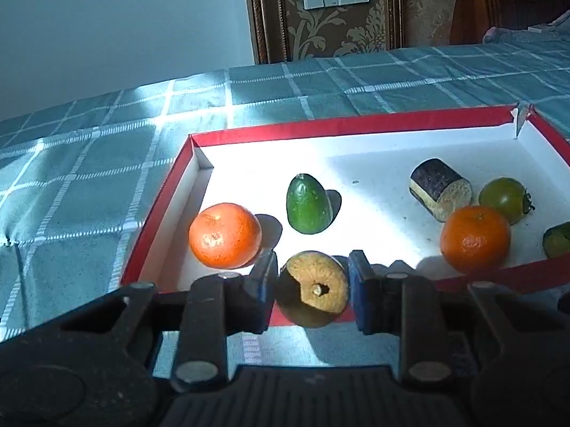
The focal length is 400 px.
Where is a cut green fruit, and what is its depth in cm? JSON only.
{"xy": [308, 202], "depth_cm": 25.7}
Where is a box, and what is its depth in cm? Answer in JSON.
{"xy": [364, 157], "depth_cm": 34.8}
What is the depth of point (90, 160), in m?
0.396
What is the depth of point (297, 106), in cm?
47.7
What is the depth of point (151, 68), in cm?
80.5
